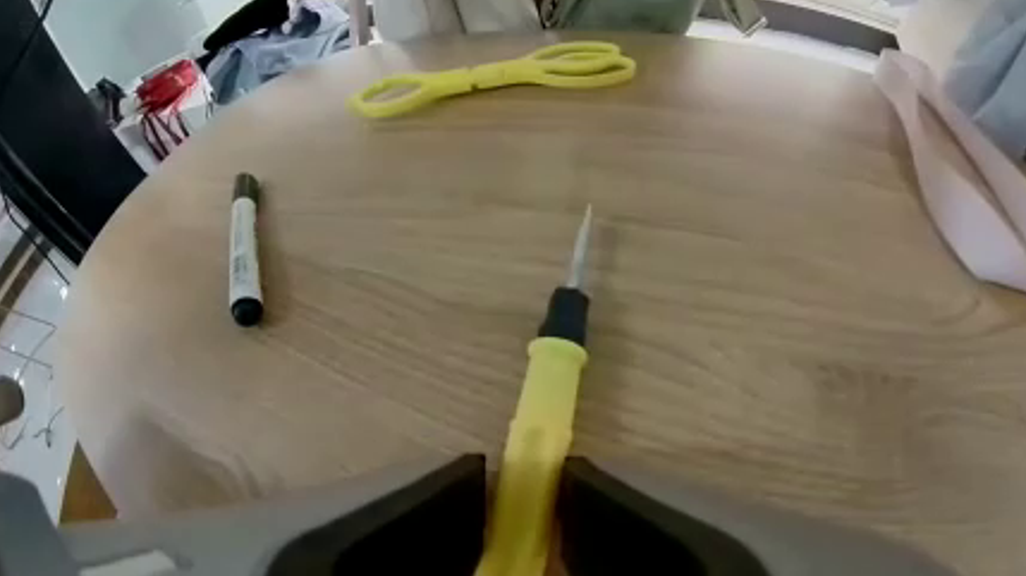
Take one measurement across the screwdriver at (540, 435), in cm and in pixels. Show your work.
Real span ≈ 1.9 cm
Edges: (509, 429), (570, 442)
Span in pixels = √((570 − 509)² + (442 − 429)²) = 62 px
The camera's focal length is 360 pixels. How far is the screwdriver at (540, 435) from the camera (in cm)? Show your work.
Distance = focal length × real span ÷ span in pixels = 360 × 1.9 ÷ 62 = 11.0 cm
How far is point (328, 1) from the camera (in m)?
0.548
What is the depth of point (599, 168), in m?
0.190
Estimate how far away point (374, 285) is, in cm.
16.5
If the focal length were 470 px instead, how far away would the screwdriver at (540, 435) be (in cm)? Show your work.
Distance = focal length × real span ÷ span in pixels = 470 × 1.9 ÷ 62 = 14.4 cm
